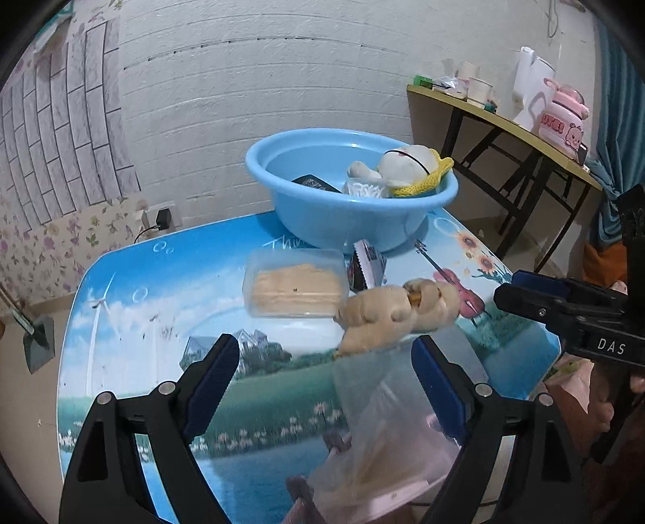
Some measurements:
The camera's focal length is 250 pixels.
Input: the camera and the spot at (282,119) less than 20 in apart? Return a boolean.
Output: false
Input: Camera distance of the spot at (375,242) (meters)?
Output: It's 0.25 m away.
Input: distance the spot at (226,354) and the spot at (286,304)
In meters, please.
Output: My estimate is 0.11 m.
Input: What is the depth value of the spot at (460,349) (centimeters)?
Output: 17 cm.
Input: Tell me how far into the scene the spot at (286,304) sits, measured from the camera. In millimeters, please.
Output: Estimated at 200 mm.
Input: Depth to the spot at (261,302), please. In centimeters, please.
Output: Approximately 20 cm.
